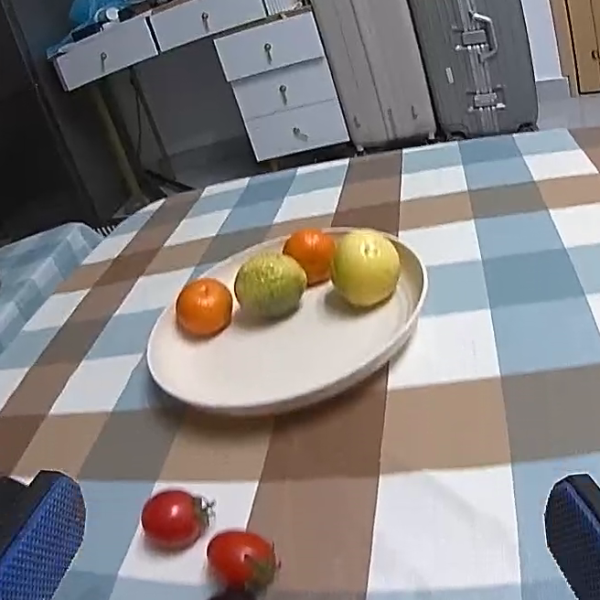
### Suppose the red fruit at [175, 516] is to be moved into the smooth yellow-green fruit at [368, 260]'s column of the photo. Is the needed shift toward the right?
yes

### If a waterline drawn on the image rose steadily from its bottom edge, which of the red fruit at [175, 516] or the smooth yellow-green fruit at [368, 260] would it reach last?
the smooth yellow-green fruit

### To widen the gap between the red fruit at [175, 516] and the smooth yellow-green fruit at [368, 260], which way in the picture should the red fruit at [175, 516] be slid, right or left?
left

